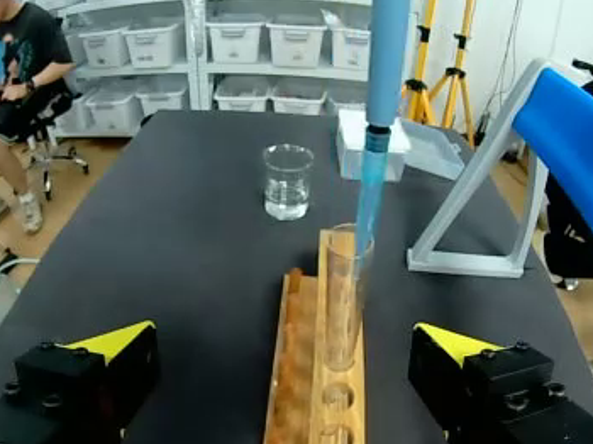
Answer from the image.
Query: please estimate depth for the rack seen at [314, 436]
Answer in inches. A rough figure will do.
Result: About 8 inches
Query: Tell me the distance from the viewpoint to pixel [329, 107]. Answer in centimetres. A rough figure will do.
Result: About 202 centimetres
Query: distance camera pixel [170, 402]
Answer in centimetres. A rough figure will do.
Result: About 28 centimetres
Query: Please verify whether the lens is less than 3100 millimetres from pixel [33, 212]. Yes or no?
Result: Yes
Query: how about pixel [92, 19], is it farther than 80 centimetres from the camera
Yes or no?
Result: Yes
